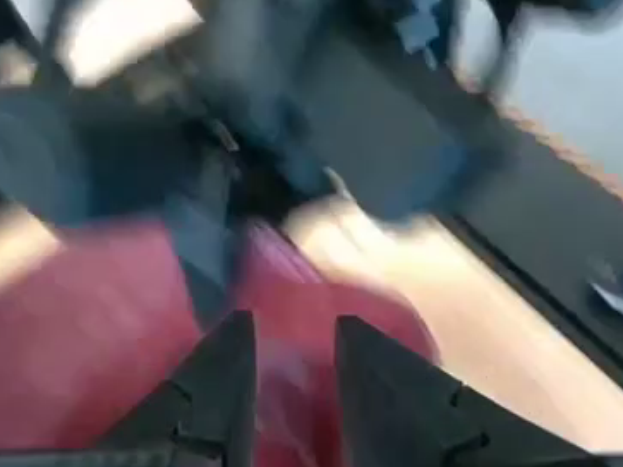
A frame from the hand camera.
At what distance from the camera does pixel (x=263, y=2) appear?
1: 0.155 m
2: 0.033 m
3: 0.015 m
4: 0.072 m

1

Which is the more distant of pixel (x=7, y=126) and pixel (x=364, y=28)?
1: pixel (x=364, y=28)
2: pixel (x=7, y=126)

1

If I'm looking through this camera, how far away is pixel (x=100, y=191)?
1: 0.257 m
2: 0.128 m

2

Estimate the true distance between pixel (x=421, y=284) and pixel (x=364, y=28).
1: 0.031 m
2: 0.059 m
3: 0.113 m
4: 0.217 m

4

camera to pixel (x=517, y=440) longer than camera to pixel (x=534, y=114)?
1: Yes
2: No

2

